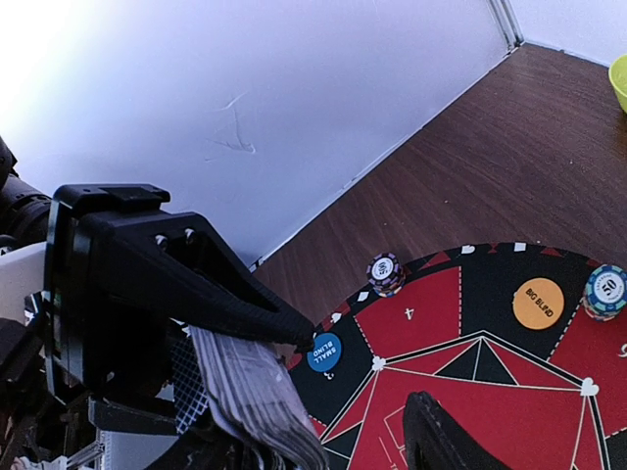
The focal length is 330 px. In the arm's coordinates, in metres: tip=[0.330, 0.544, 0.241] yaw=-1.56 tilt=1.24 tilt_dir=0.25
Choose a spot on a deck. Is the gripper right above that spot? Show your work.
Deck: pixel (256, 392)
Where the gripper would land: (323, 411)
Gap right in the picture ≈ -0.003 m
Gap up in the picture ≈ 0.001 m
Picture right, in the arm's axes = (cos(yaw), sin(yaw)) = (cos(-1.56), sin(-1.56)) = (0.011, -1.000)
Picture up, in the arm's axes = (-sin(yaw), cos(yaw)) = (1.000, 0.011)
Move = gap right · picture right + gap up · picture up = -0.003 · (0.011, -1.000) + 0.001 · (1.000, 0.011) = (0.001, 0.003) m
New position = tip + move = (0.330, 0.544) + (0.001, 0.003) = (0.331, 0.547) m
Length of the move = √(0.001² + 0.003²) = 0.003 m
Lined up (within 0.02 m)? 0.003 < 0.02, so yes
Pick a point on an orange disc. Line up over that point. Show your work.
Orange disc: pixel (538, 302)
Where the gripper would land: (323, 411)
Gap right in the picture ≈ 0.088 m
Gap up in the picture ≈ 0.101 m
Picture right, in the arm's axes = (cos(yaw), sin(yaw)) = (cos(-1.56), sin(-1.56)) = (0.011, -1.000)
Picture up, in the arm's axes = (-sin(yaw), cos(yaw)) = (1.000, 0.011)
Move = gap right · picture right + gap up · picture up = 0.088 · (0.011, -1.000) + 0.101 · (1.000, 0.011) = (0.102, -0.087) m
New position = tip + move = (0.330, 0.544) + (0.102, -0.087) = (0.432, 0.457) m
Length of the move = √(0.102² + (-0.087)²) = 0.134 m
Lined up already (within 0.02 m)? 0.134 ≥ 0.02, so no
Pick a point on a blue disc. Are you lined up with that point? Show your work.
Blue disc: pixel (324, 352)
Where the gripper would land: (323, 411)
Gap right in the picture ≈ -0.149 m
Gap up in the picture ≈ 0.130 m
Picture right, in the arm's axes = (cos(yaw), sin(yaw)) = (cos(-1.56), sin(-1.56)) = (0.011, -1.000)
Picture up, in the arm's axes = (-sin(yaw), cos(yaw)) = (1.000, 0.011)
Move = gap right · picture right + gap up · picture up = -0.149 · (0.011, -1.000) + 0.130 · (1.000, 0.011) = (0.128, 0.150) m
New position = tip + move = (0.330, 0.544) + (0.128, 0.150) = (0.458, 0.694) m
Length of the move = √(0.128² + 0.150²) = 0.197 m
Lined up (within 0.02 m)? 0.197 ≥ 0.02, so no
